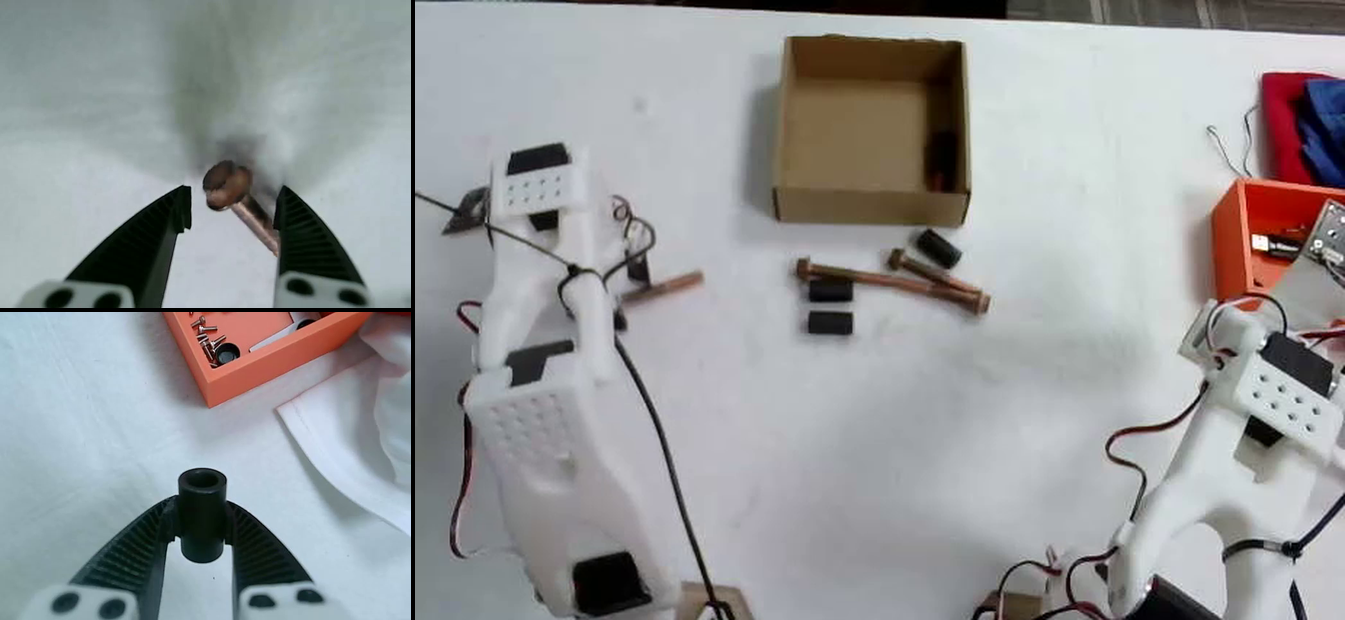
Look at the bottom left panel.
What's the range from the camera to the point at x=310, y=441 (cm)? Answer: 18.9 cm.
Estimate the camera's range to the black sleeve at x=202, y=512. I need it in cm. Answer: 12.1 cm.
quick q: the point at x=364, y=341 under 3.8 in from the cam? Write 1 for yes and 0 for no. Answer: 0
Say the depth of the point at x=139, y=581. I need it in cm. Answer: 8.5 cm.
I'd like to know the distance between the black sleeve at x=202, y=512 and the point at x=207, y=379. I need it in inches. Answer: 2.7 in.
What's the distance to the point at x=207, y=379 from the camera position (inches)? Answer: 5.7 in.
